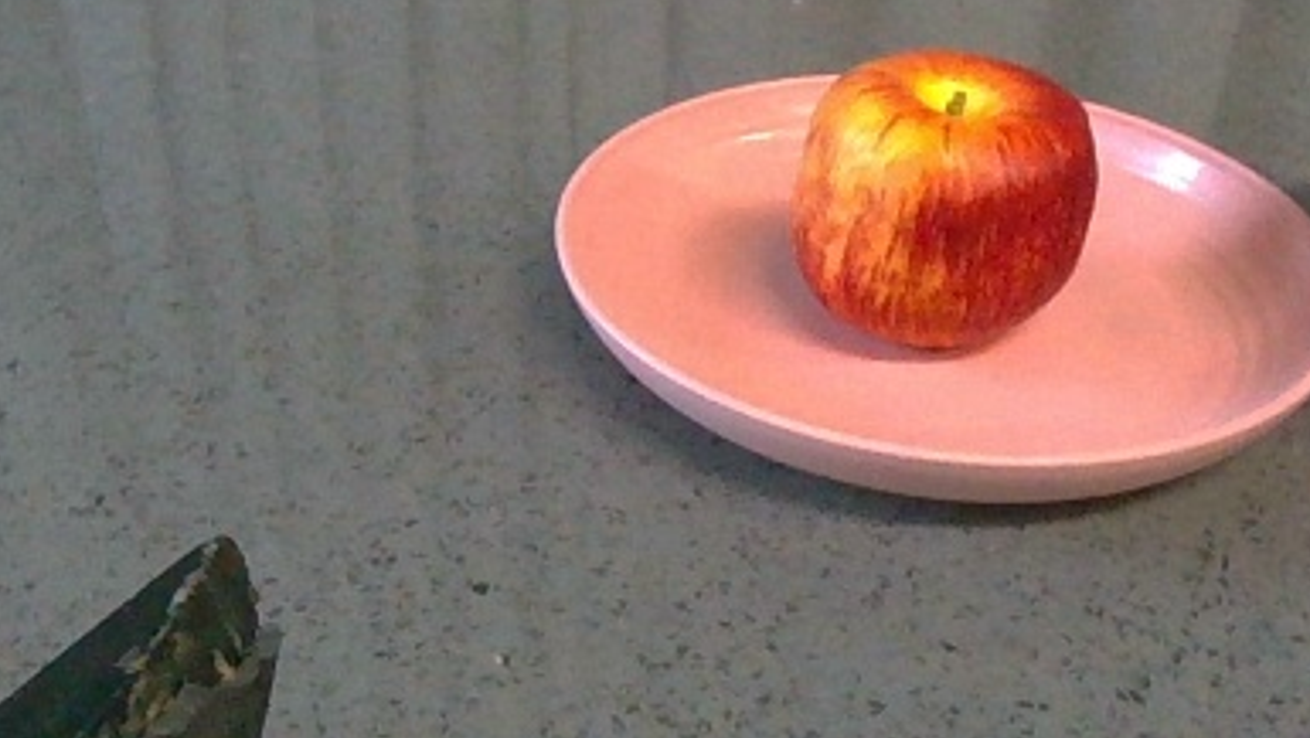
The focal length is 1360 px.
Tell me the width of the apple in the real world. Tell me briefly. 6.7 centimeters or so.
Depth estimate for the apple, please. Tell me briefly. Looks like 29.5 centimeters.
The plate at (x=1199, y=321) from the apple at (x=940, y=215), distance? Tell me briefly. 9.2 centimeters
